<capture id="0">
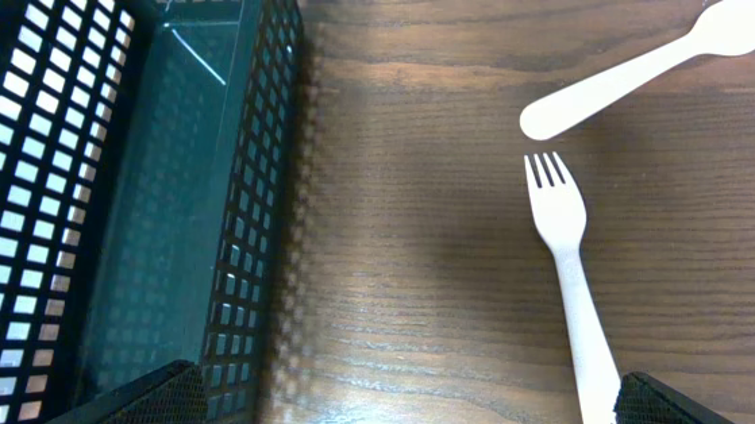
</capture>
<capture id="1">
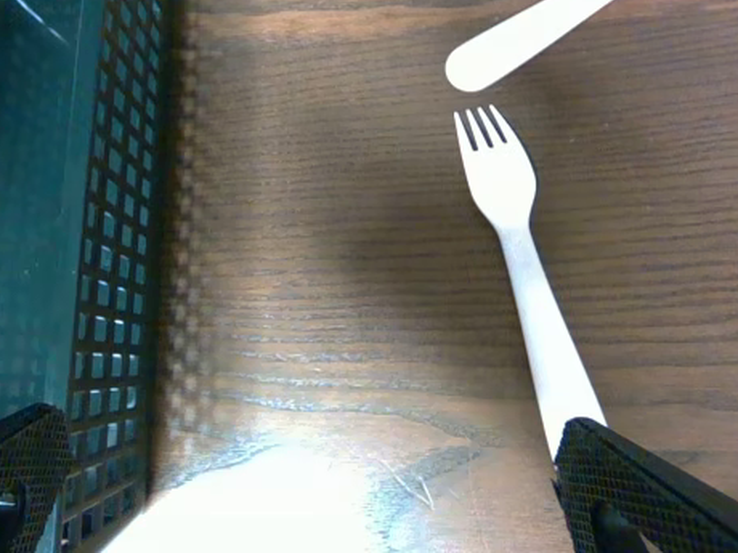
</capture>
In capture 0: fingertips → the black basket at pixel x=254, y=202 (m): 0.139
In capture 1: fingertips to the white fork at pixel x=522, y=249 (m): 0.149
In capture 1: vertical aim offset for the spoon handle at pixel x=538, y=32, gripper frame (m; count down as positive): -0.069
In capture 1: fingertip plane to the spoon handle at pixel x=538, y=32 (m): 0.176
